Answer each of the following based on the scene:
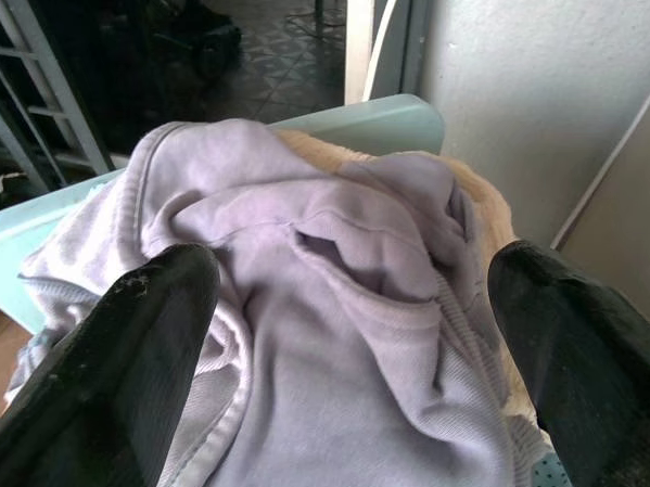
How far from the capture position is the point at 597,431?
2.58 inches

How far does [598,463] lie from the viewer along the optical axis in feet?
0.216

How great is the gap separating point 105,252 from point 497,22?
2.121 feet

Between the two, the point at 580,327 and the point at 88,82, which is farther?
the point at 88,82

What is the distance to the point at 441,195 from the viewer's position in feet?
0.643

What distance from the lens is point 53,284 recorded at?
228 mm

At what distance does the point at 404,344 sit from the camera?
14.1 centimetres

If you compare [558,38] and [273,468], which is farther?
[558,38]

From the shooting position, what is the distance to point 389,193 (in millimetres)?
196

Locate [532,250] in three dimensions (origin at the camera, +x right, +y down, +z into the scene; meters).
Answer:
(0.043, 0.001, 0.092)

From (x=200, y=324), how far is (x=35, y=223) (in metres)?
0.235

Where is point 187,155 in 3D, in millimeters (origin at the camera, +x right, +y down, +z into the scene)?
(-73, -46, 234)

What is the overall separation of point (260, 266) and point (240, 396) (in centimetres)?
5.5

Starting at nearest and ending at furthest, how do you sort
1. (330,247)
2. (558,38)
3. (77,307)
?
1. (330,247)
2. (77,307)
3. (558,38)

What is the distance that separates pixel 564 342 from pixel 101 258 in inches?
8.16

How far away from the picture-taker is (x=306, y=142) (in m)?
0.256

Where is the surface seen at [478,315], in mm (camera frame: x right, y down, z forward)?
(63, 29, 180)

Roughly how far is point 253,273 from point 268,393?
0.054 metres

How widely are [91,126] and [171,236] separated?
87.2 cm

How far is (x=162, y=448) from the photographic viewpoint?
2.90 inches

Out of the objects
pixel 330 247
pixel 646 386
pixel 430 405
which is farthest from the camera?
pixel 330 247

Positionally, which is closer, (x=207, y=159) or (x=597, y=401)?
(x=597, y=401)

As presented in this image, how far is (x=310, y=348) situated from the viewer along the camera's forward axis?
0.553 feet
